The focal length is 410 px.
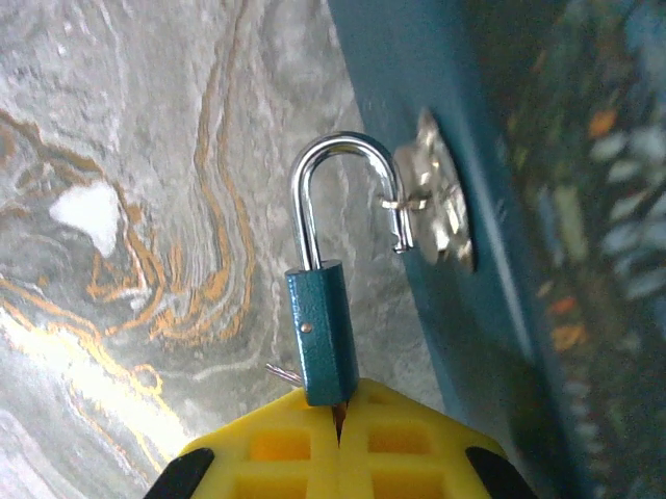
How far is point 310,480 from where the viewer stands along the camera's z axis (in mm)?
56

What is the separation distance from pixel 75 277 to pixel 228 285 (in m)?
0.04

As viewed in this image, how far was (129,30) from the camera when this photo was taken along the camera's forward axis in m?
0.12

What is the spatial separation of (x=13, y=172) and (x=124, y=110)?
0.04 m

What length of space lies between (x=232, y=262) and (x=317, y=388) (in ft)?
0.18

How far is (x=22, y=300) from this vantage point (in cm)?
11.6

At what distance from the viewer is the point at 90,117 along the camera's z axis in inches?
4.59

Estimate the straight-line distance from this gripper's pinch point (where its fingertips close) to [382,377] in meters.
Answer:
0.03

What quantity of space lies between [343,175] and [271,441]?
0.244ft

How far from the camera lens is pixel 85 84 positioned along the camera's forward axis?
4.59 inches

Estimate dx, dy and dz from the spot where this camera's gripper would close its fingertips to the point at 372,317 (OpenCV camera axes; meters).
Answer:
(0.010, -0.016, 0.026)

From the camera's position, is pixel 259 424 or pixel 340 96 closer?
pixel 259 424

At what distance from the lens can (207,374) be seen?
118mm

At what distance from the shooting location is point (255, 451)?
7.0 centimetres

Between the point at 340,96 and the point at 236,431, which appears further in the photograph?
the point at 340,96

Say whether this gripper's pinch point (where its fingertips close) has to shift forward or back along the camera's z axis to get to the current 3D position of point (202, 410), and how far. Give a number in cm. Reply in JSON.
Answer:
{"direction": "forward", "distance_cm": 2.5}

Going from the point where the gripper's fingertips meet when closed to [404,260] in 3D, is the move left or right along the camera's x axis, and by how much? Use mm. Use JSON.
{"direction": "right", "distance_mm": 19}

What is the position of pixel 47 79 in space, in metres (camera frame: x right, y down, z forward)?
(-0.083, -0.049, 0.116)

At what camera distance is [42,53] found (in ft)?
0.38

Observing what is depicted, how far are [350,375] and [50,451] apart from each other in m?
0.10

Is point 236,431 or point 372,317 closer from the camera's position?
point 236,431

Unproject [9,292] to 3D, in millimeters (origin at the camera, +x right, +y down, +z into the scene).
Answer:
(-94, 12, 116)

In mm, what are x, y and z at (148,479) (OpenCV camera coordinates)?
(-54, 67, 117)

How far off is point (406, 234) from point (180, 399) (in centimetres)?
8.4

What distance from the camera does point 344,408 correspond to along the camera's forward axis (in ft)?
0.25
